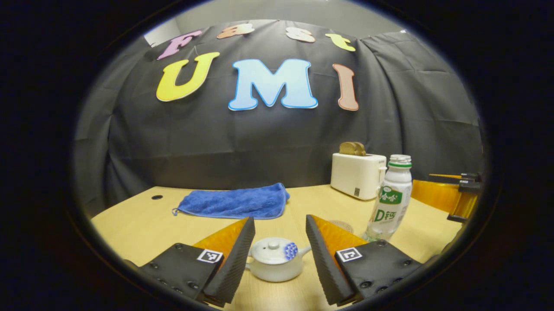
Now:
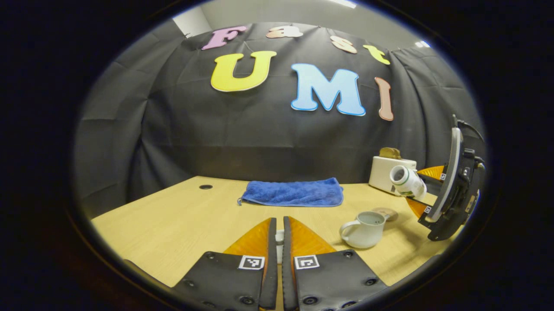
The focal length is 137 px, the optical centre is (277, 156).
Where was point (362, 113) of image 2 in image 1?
[314, 104]
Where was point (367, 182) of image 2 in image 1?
[329, 183]
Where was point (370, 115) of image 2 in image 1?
[327, 107]
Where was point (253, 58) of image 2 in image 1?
[196, 62]
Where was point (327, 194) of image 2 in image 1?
[264, 204]
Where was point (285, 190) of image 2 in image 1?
[218, 200]
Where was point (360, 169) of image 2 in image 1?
[320, 170]
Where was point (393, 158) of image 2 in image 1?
[354, 155]
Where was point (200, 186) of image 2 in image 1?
[152, 197]
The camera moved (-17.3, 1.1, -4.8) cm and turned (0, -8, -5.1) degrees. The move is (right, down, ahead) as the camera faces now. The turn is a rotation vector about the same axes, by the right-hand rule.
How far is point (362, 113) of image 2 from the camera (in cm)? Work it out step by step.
Match in image 1: (314, 104)
Lens distortion: too large to triangulate
Depth ≈ 57.2 cm
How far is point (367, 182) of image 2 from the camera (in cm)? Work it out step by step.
Match in image 1: (329, 183)
Lens distortion: too large to triangulate
Depth ≈ 62.5 cm
